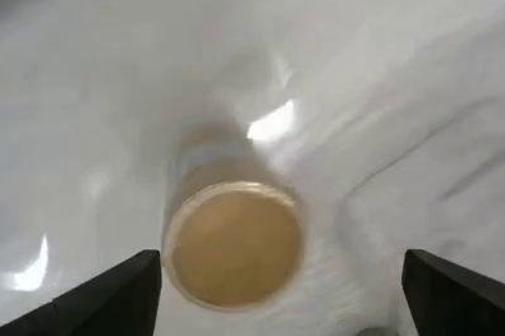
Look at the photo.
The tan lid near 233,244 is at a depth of 16.2 cm.
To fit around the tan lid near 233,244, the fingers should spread 5.4 cm.
